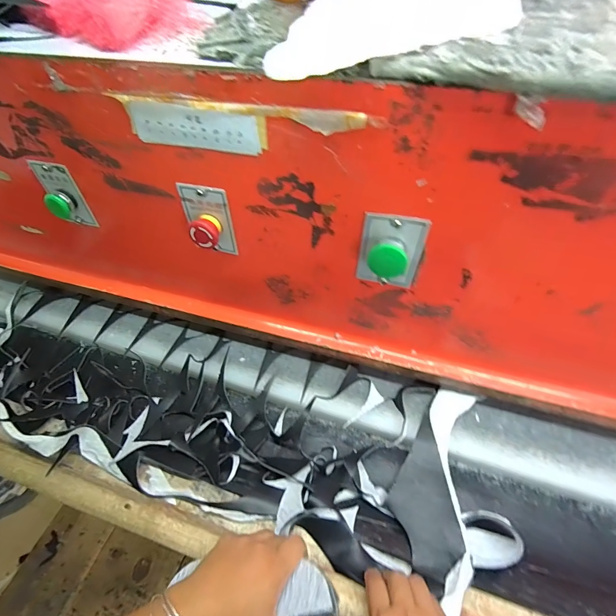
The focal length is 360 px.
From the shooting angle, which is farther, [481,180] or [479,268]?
[479,268]

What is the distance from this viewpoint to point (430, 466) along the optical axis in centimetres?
47.2

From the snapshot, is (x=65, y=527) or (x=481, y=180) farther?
(x=65, y=527)

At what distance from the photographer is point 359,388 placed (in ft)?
1.762

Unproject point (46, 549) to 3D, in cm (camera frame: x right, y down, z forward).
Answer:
(-87.0, 80.6, 106.4)

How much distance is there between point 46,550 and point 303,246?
1388 millimetres

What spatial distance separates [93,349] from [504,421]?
0.659m

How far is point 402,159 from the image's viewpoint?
322 mm

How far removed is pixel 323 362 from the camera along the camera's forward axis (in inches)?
22.11

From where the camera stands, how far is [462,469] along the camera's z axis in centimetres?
49.9

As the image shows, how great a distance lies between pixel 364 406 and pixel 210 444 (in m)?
0.229

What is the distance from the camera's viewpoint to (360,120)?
0.304 m

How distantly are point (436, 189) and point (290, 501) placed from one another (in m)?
0.384

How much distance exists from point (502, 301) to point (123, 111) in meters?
0.432

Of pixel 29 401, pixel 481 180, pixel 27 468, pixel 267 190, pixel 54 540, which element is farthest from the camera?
pixel 54 540

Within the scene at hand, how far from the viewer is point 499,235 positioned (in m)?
0.347

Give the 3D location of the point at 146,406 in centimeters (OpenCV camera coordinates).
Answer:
(-25.2, 15.5, 52.9)

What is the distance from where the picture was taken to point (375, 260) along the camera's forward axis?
383mm

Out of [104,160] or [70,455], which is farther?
[70,455]

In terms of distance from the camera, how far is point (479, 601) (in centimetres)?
39.3

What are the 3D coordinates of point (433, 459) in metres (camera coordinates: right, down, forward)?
(0.163, 0.203, 0.477)

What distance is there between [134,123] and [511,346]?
0.491 m

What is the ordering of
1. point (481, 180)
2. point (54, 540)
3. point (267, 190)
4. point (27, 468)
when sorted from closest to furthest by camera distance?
point (481, 180) < point (267, 190) < point (27, 468) < point (54, 540)
